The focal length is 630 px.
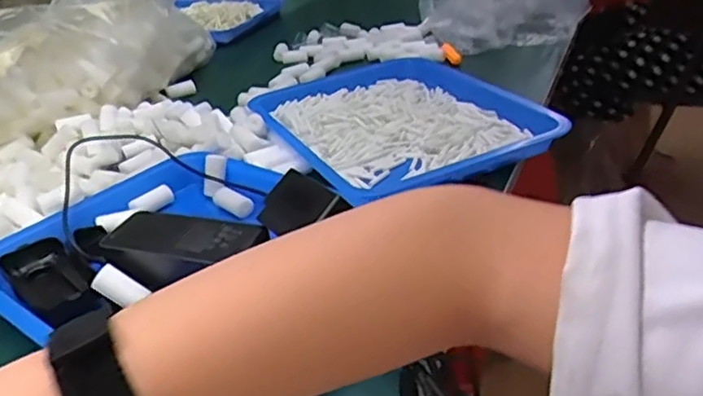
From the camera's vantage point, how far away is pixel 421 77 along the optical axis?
33.18 inches

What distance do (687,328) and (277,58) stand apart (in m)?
0.882

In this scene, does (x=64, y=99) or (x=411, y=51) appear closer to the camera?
(x=64, y=99)

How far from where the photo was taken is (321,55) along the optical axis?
3.224 feet

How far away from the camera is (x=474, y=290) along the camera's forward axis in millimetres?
235

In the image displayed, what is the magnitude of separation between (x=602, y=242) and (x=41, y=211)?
0.556 m

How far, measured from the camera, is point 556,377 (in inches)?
8.85

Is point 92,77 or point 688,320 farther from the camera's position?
point 92,77

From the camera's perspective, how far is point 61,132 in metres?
0.719

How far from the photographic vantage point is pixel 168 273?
1.597 ft

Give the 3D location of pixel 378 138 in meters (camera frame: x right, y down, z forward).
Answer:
(0.031, -0.067, 0.710)

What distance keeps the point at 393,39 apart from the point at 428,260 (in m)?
0.815

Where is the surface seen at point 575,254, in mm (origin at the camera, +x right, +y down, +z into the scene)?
(75, 19, 212)

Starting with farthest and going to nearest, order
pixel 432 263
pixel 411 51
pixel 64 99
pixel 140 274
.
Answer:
pixel 411 51, pixel 64 99, pixel 140 274, pixel 432 263

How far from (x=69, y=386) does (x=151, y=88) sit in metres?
0.746

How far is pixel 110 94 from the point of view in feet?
2.622

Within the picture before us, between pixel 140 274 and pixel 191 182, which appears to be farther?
pixel 191 182

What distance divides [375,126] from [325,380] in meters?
0.501

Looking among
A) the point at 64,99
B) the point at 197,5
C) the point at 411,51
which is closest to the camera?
the point at 64,99

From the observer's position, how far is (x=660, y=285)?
208 mm

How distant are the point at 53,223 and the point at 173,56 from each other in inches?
17.18

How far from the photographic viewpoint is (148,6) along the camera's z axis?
0.875m

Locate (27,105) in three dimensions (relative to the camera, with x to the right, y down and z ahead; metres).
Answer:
(-0.369, -0.105, 0.720)
